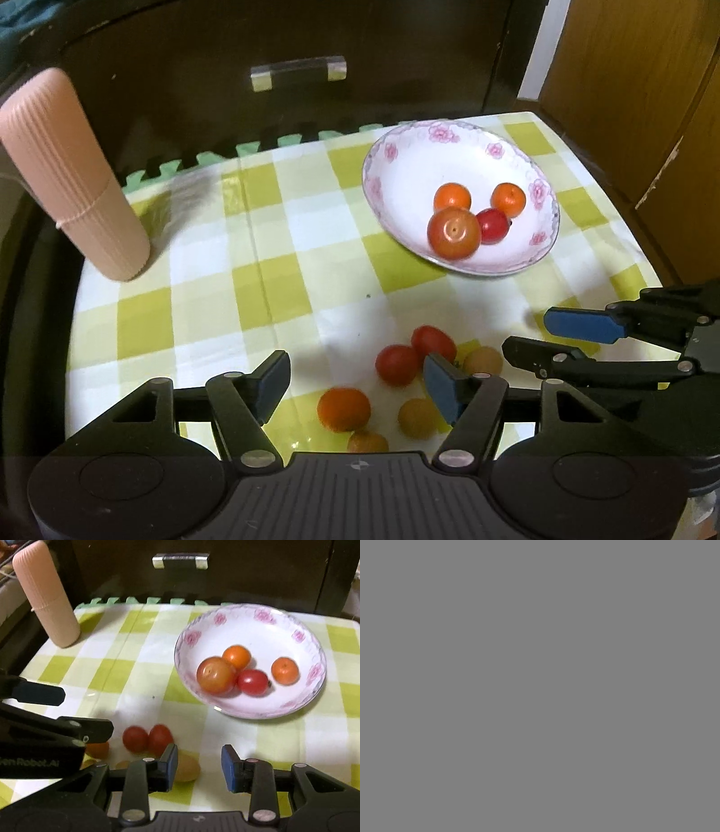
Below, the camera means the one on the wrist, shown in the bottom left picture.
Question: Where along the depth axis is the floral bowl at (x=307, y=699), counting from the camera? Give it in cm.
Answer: 19.7 cm.

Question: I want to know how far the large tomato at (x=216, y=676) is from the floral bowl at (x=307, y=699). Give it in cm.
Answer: 9.6 cm.

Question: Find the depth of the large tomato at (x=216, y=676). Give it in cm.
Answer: 21.9 cm.

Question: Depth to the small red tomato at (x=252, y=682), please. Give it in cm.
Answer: 22.4 cm.

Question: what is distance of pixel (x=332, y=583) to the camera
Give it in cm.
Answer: 25.3 cm.

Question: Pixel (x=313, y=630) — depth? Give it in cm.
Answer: 29.0 cm.

